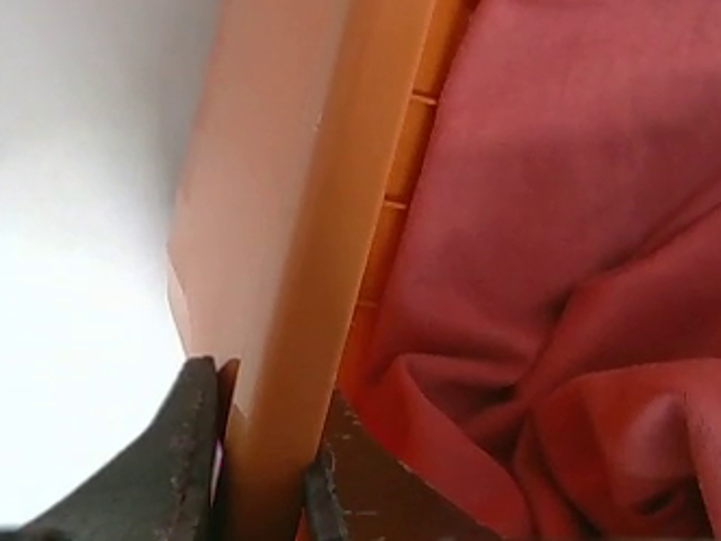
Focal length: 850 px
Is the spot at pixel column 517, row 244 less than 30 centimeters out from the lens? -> yes
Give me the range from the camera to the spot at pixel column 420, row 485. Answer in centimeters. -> 9.2 centimeters
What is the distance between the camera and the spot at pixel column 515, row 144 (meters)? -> 0.226 meters
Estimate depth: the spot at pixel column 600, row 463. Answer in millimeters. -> 214 millimeters
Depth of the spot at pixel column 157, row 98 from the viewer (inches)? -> 9.9 inches
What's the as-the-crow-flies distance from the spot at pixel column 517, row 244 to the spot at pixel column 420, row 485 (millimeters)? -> 149 millimeters
